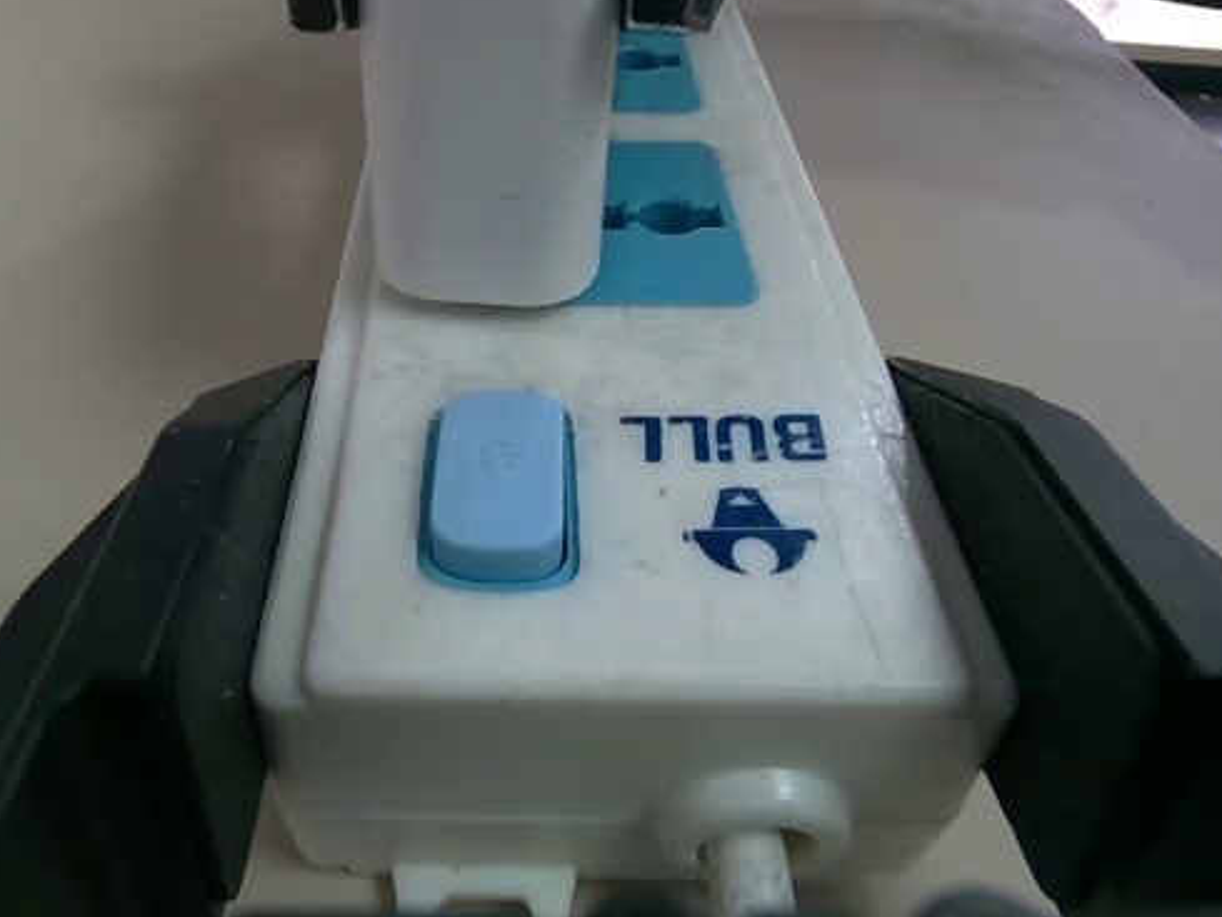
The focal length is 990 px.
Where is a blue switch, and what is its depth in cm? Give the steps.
Position in the image: (503, 475)
Edge pixels: (426, 489), (573, 489)
Apparent size = 573 − 426 = 147 px
Actual size ≈ 1.2 cm
Distance from the camera = focal length × actual size / apparent size = 990 × 1.2 / 147 = 8.1 cm
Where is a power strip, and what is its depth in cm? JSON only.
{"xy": [763, 650], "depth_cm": 7.4}
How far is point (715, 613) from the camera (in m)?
0.076
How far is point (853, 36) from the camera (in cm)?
25.4
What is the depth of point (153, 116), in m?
0.201
